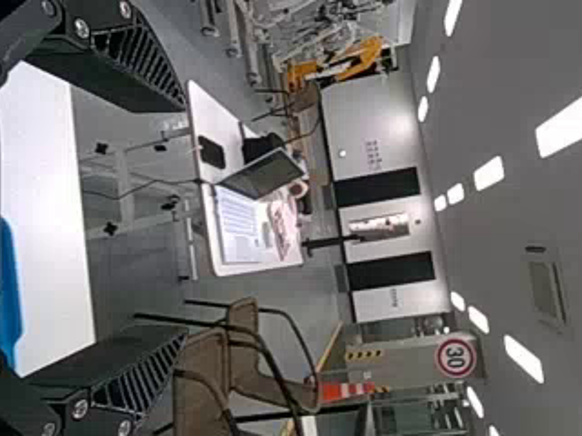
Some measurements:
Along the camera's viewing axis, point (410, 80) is 7.24 metres out.
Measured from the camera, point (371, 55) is 5.88 metres away.
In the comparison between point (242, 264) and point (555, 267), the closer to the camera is point (242, 264).
